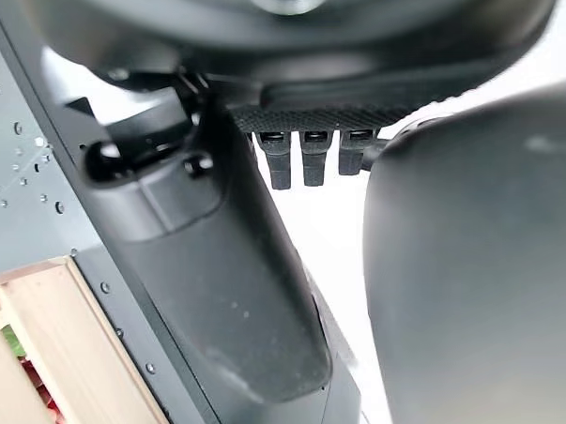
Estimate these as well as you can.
Give the 3D distance separating the surface at column 232, row 249 and the surface at column 420, row 2.
5.7 centimeters
depth from camera for the surface at column 531, row 133
7.1 centimeters
Tell me the distance between the camera and the surface at column 403, row 181.
9.2 centimeters
How far off is the surface at column 293, row 363 from whoever took this picture?
8.7 centimeters
Roughly how far is the surface at column 403, row 181 from the surface at column 271, row 299 in the actual scene?
5.6 centimeters
How far is the surface at column 359, row 123 from where the picture was taken?
8.8 centimeters
